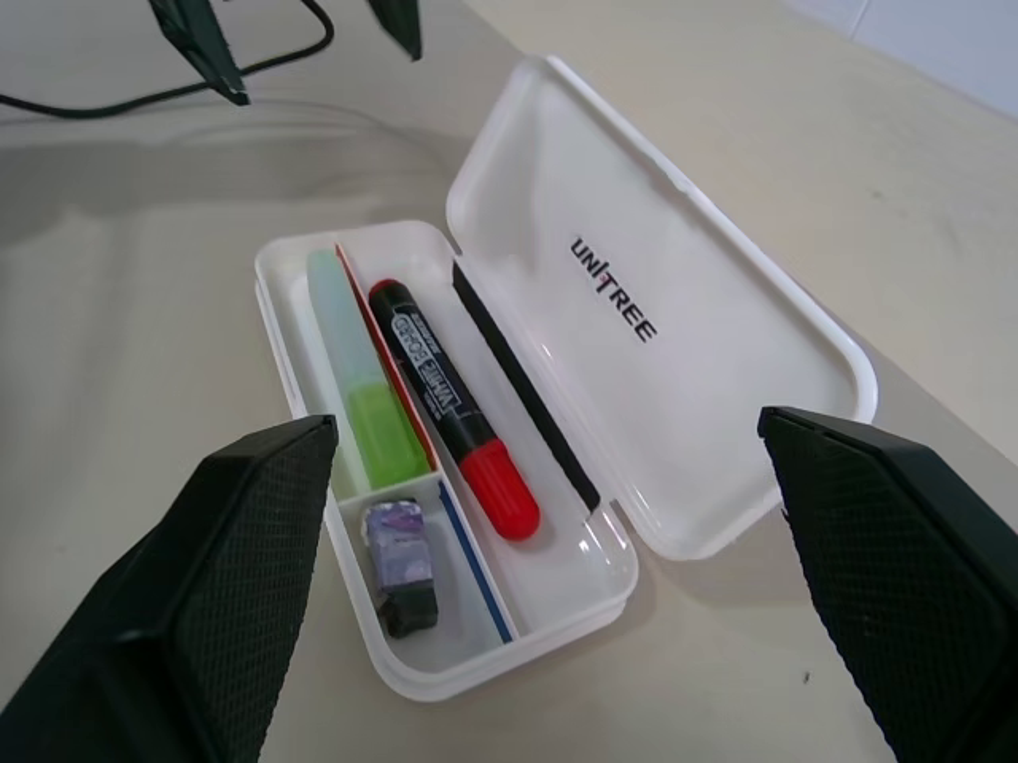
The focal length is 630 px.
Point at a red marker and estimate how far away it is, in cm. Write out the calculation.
Position in the image: (471, 441)
Opposite edges: (435, 420), (473, 398)
Span in pixels = √((473 - 435)² + (420 - 398)²) = 44 px
Real span ≈ 1.6 cm
Depth = focal length · real span / span in pixels = 630 · 1.6 / 44 = 22.9 cm
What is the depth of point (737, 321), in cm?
18.0
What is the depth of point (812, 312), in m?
0.160
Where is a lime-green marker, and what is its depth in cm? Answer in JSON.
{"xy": [390, 449], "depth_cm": 20.2}
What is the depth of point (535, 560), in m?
0.205
